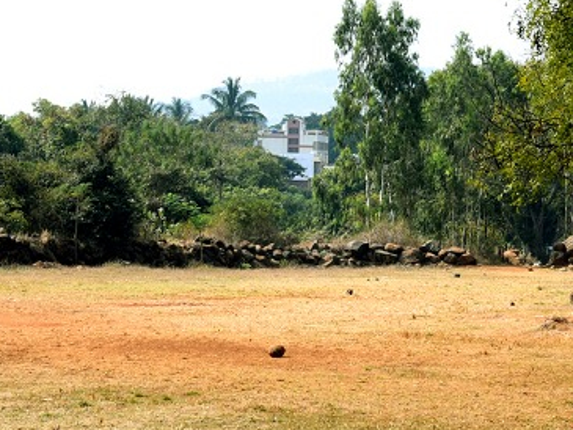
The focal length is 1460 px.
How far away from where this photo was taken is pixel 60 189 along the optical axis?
4913cm

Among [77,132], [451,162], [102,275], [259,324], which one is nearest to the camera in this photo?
[259,324]

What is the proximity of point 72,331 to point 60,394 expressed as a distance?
7692 millimetres

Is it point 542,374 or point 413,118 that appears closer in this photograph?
point 542,374

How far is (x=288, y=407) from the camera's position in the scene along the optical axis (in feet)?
44.4

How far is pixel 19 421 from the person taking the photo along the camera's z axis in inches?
493

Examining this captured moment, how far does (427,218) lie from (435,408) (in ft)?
178

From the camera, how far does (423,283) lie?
4140 cm

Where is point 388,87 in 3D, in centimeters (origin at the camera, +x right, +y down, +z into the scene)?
(455, -571, 6517)

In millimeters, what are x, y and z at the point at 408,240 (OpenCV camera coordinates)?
(4986, 1062, 59495)

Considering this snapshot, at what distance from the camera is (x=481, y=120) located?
6331cm

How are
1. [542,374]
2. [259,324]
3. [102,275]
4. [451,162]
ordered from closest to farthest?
[542,374], [259,324], [102,275], [451,162]

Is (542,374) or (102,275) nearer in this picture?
(542,374)

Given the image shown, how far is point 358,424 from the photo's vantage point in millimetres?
12552

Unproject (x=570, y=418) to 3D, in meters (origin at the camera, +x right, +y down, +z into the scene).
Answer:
(2.59, 1.86, 13.22)

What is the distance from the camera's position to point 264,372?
53.7 feet

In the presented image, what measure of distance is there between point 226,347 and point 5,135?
5617 cm

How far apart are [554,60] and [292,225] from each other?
213ft

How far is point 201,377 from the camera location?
15812mm

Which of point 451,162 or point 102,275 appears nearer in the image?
point 102,275

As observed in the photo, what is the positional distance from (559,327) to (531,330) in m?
0.52

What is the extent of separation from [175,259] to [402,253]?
404 inches

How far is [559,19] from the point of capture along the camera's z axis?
43.5ft
